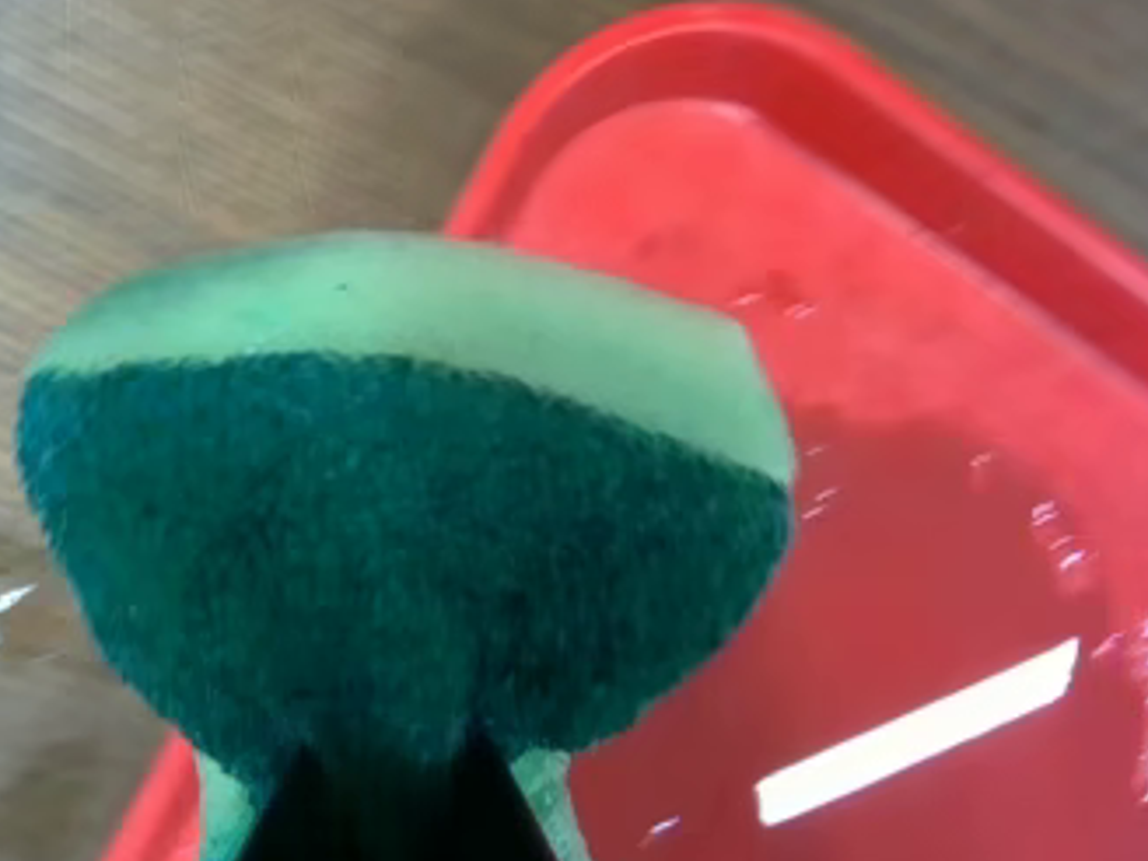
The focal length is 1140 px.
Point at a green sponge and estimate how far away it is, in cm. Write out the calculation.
Pixel: (407, 453)
Edges: (60, 554), (759, 591)
Size in pixels = √((759 − 60)² + (591 − 554)²) = 700 px
True size ≈ 5.6 cm
Distance from the camera = focal length × true size ÷ size in pixels = 1140 × 5.6 ÷ 700 = 9.1 cm
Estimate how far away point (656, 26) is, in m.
0.192
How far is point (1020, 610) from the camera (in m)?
0.237
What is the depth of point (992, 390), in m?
0.230
